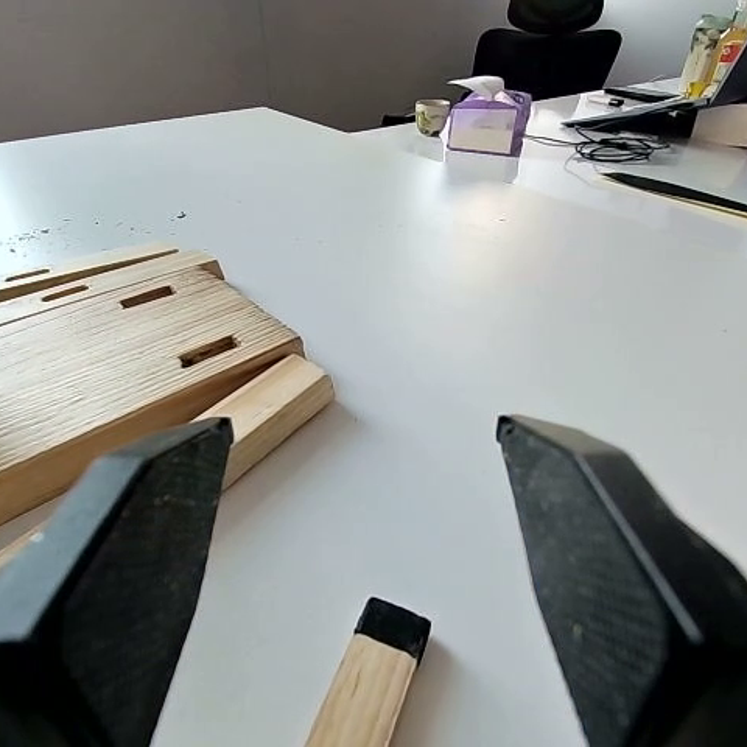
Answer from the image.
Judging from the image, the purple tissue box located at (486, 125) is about 10.9 centimeters long.
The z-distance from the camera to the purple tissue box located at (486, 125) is 68.4 centimeters.
